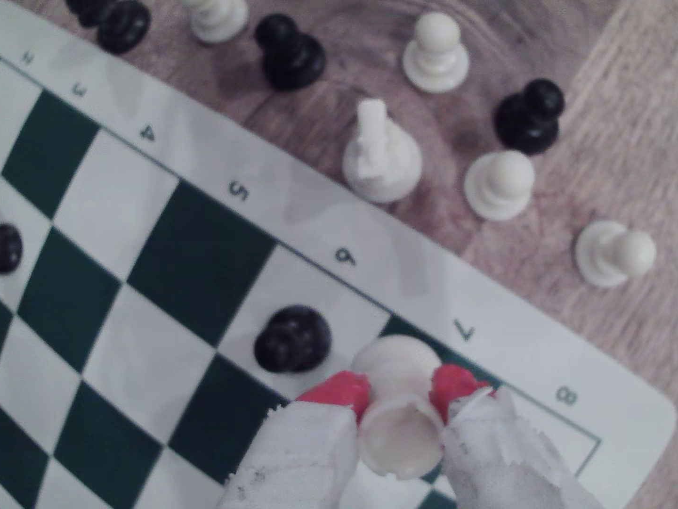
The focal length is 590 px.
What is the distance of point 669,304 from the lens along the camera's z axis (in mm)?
145

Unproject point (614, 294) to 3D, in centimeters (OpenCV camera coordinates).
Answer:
(7.7, 1.1, 14.8)

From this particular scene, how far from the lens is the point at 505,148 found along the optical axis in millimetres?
154

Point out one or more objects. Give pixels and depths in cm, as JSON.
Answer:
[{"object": "rook", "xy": [397, 440], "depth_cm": 9.8}]

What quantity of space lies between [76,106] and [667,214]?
0.193 m

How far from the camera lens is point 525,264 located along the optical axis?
0.153 m

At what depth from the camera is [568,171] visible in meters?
0.152

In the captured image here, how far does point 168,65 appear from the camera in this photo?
170 mm

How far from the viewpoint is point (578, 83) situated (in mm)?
152

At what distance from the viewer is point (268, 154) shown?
16.3 cm

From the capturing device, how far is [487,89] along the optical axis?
6.14 inches

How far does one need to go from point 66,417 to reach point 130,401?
0.097ft

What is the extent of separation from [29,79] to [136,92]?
5.5 cm

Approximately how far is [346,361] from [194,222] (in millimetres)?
59

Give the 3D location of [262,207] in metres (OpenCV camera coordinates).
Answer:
(-0.022, -0.013, 0.163)
